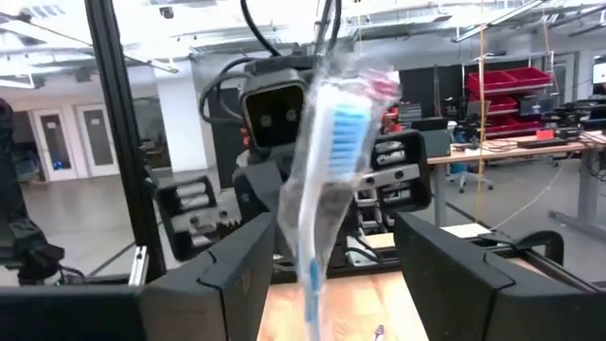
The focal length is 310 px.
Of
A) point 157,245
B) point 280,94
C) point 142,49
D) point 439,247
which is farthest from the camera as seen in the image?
point 142,49

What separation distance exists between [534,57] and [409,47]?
192.8cm

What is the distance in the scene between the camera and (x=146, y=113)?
4.863m

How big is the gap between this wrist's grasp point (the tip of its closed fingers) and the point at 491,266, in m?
0.053

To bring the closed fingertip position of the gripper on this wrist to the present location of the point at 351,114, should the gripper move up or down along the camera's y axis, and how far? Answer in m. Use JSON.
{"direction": "up", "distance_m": 0.038}

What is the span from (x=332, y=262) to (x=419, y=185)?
0.428m

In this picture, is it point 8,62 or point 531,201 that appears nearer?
point 531,201

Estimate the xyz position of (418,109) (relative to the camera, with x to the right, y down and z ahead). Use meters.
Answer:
(1.796, -0.984, 4.827)

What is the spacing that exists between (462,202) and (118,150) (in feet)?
11.362

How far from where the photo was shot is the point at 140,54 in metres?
4.662

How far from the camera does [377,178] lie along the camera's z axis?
0.680 feet

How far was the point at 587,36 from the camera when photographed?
4.491 m

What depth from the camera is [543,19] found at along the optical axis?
462.8cm

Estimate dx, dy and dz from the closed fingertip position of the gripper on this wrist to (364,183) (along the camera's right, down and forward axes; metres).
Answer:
(0.030, -0.011, 0.099)

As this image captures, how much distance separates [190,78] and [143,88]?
30.05 inches

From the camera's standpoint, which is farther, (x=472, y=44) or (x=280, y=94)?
(x=472, y=44)

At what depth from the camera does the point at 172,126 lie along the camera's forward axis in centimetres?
494.9

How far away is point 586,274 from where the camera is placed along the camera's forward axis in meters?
1.930

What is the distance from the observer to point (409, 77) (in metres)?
4.785

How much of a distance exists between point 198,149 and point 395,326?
496.4cm

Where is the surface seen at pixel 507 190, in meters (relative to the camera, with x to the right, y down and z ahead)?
(2.452, 0.233, 3.654)

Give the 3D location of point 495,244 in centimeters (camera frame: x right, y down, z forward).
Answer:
(39.7, 15.2, 62.9)

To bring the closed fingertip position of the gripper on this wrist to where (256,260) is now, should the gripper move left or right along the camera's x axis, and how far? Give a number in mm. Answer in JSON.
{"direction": "left", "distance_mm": 23}

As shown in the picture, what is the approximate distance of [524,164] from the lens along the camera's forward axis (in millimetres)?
4762

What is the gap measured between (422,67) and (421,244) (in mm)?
5311

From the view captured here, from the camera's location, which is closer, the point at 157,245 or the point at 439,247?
the point at 439,247

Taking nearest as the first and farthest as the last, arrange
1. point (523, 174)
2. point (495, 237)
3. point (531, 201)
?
point (495, 237), point (531, 201), point (523, 174)
